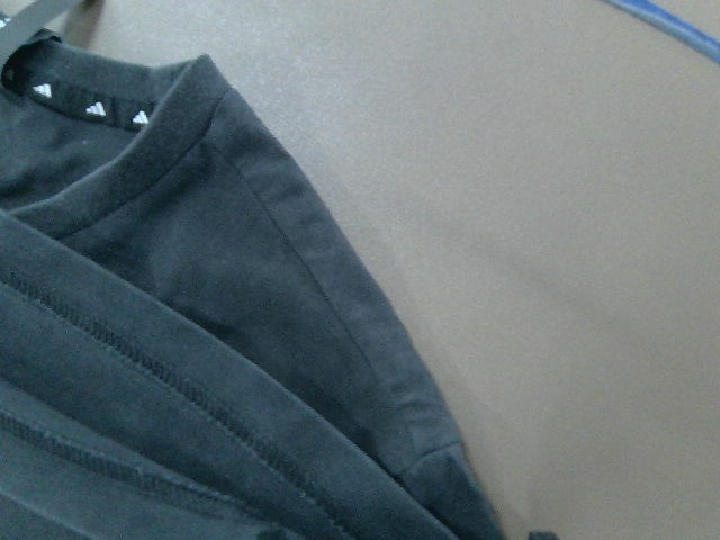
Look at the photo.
<question>What depth does the camera see point x=260, y=262 at?
[A] 10 cm
[B] 17 cm</question>
<answer>[B]</answer>
<question>What's the distance to point x=34, y=506 from the camera position?
[A] 16 cm
[B] 11 cm</question>
<answer>[A]</answer>
<question>What distance is point x=19, y=438 from the camera at?
[A] 24 cm
[B] 16 cm</question>
<answer>[B]</answer>
<question>Can you tell how far point x=635, y=207 is from the camera?
[A] 9 cm
[B] 47 cm
[C] 27 cm
[D] 16 cm</question>
<answer>[D]</answer>
<question>How far away from the viewer does point x=502, y=371 sit?
[A] 16 cm
[B] 34 cm
[C] 23 cm</question>
<answer>[A]</answer>
<question>Report the depth value at point x=629, y=240.
[A] 22 cm
[B] 16 cm</question>
<answer>[B]</answer>
<question>Give the depth of point x=5, y=510 relative to the camera.
[A] 3 cm
[B] 9 cm
[C] 16 cm
[D] 5 cm</question>
<answer>[C]</answer>
